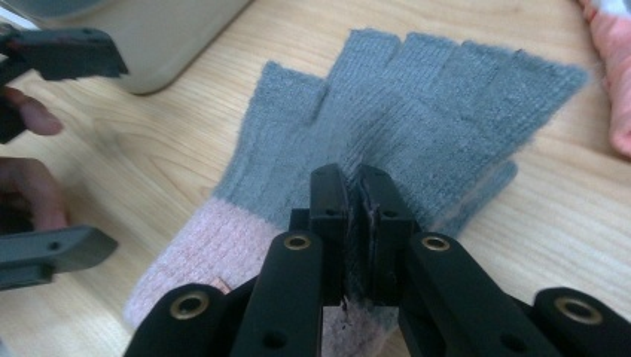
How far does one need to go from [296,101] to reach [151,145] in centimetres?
14.2

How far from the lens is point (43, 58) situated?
0.498 feet

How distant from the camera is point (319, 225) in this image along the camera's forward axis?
76 millimetres

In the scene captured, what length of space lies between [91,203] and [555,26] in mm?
331

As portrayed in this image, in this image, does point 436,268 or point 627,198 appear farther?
point 627,198

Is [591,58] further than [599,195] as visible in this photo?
Yes

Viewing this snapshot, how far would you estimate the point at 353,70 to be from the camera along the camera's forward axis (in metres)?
0.130

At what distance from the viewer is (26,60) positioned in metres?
0.150

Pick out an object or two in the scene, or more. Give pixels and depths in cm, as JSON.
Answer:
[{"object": "grey-and-pink knit glove", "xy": [417, 125], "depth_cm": 11.5}]

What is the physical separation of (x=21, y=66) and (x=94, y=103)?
109 millimetres

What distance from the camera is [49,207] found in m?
0.177

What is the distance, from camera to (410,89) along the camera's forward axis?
0.122 metres

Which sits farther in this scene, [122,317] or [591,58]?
[591,58]

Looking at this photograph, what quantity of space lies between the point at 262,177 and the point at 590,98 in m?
0.200

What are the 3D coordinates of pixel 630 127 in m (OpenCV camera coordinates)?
(0.151, -0.024, 0.154)

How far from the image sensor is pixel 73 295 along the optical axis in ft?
0.594

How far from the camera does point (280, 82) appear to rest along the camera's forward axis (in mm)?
137

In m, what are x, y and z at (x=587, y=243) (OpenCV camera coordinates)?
(0.130, 0.031, 0.154)
